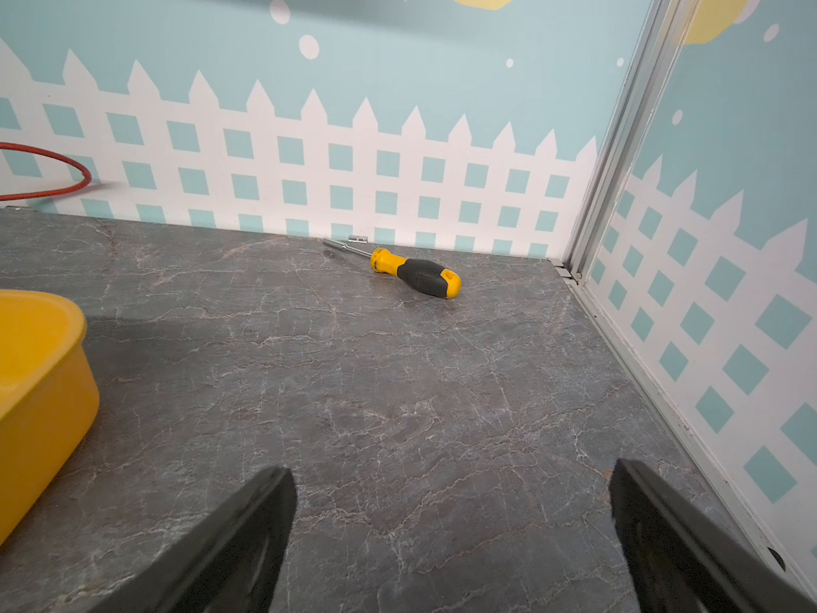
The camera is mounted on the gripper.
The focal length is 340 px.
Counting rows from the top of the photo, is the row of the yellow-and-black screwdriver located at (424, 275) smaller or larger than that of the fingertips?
smaller
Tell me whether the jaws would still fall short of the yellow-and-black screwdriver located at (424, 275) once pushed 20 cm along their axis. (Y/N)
Y
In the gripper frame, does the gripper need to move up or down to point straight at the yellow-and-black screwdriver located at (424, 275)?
down
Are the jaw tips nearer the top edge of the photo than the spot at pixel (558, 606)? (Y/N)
Y
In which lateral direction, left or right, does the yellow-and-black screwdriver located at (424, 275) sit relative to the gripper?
left
